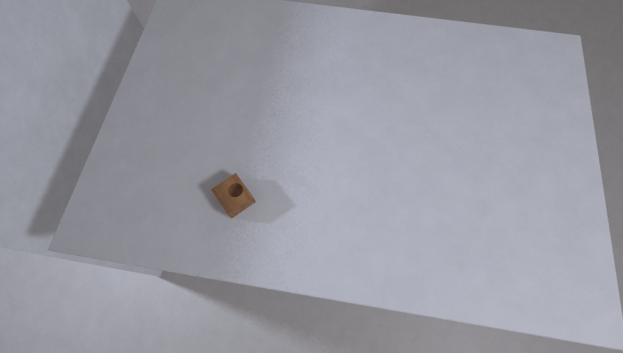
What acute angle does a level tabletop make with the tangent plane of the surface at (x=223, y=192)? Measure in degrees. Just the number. 0
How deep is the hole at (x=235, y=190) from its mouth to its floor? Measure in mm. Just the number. 19
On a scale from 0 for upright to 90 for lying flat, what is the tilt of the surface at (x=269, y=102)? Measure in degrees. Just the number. 90
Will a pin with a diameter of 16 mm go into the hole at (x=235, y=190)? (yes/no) yes
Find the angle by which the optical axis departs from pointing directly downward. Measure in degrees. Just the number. 21
